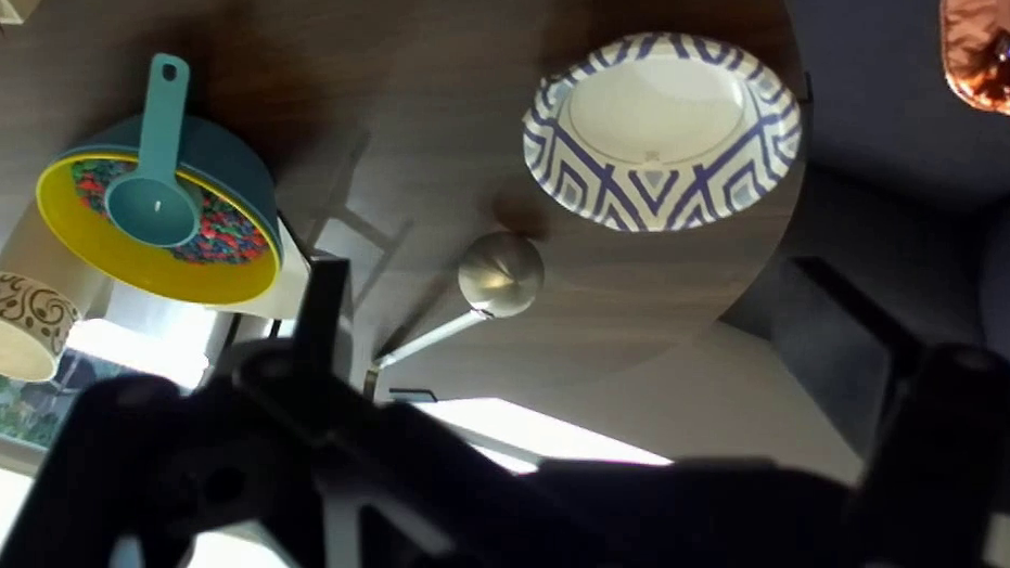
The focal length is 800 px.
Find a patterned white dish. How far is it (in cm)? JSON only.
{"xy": [663, 134], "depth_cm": 48.4}
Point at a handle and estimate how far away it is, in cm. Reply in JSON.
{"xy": [502, 273], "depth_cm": 58.4}
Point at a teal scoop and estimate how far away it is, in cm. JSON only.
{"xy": [163, 113], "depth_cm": 47.3}
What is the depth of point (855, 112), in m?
1.239
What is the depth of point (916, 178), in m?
1.324
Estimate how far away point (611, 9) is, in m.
0.431
